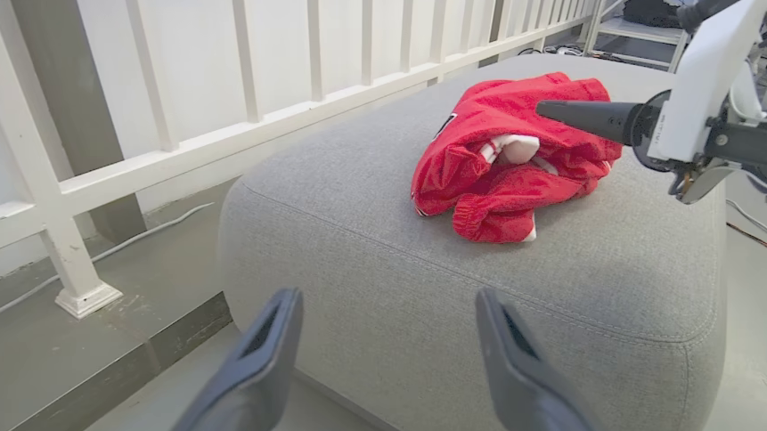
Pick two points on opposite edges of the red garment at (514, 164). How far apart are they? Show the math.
Real size ~ 17.3 cm
Opposite edges: (465, 237), (572, 80)
Size in the image = sqrt((572 - 465)**2 + (237 - 80)**2) = 190 px
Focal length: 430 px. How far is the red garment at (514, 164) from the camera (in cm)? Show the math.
Depth = focal length * real size / size in the image = 430 * 17.3 / 190 = 39.2 cm
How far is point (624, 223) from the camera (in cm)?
40.2
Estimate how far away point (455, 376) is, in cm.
39.4
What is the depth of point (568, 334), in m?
0.343
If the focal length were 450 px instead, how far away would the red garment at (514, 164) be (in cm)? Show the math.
Depth = focal length * real size / size in the image = 450 * 17.3 / 190 = 41.0 cm
